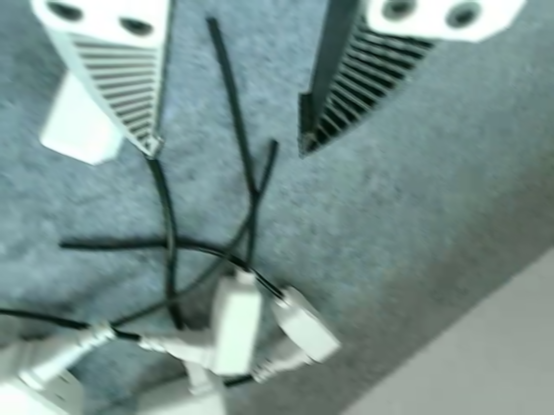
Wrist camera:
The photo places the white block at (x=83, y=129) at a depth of 142 millimetres.
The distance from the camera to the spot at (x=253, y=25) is 191 millimetres.
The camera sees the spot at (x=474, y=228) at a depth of 372 millimetres.
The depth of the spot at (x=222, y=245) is 237 millimetres.
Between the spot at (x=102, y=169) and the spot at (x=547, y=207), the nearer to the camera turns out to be the spot at (x=102, y=169).
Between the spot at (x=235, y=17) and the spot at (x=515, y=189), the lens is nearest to the spot at (x=235, y=17).
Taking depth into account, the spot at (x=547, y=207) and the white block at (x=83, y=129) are 472 millimetres apart.
